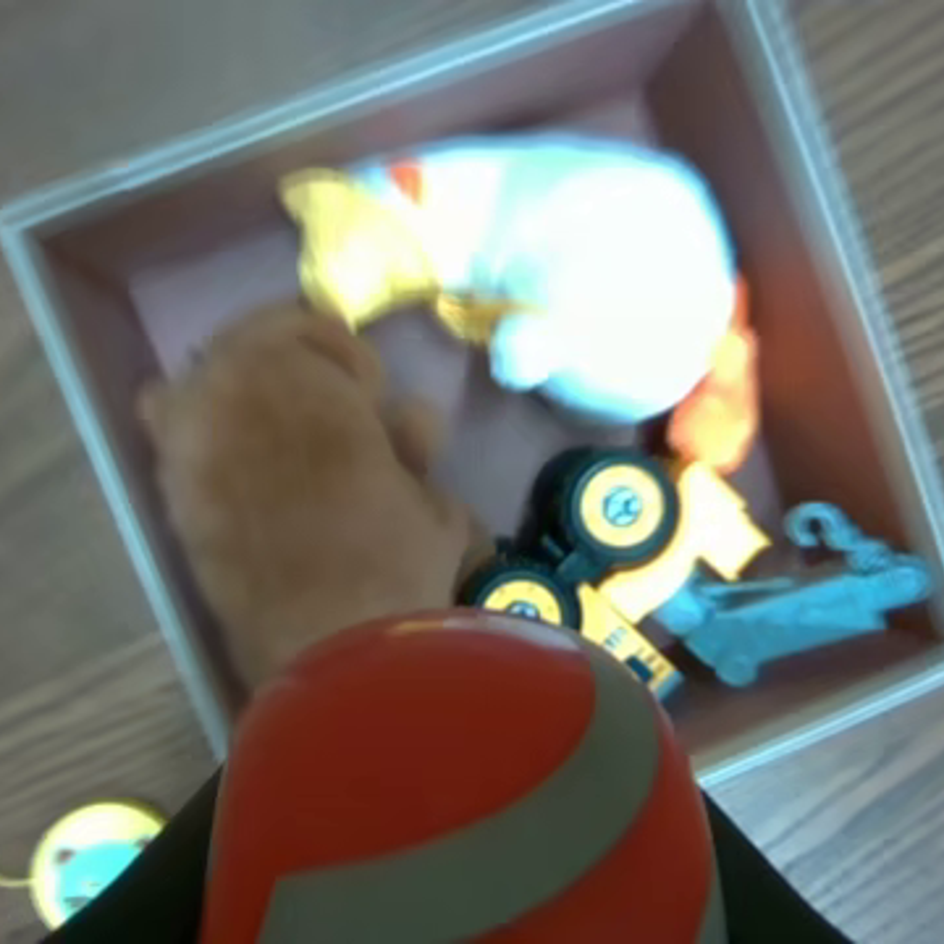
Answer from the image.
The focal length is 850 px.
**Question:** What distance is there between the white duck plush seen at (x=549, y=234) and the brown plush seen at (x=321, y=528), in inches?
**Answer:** 3.9 in

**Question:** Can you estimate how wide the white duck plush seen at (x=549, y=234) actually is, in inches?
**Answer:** 2.5 in

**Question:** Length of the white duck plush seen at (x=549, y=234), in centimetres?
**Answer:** 12.4 cm

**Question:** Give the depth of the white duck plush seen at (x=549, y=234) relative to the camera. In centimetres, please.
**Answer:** 23.3 cm

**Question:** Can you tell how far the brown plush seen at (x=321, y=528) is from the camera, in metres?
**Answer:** 0.215 m

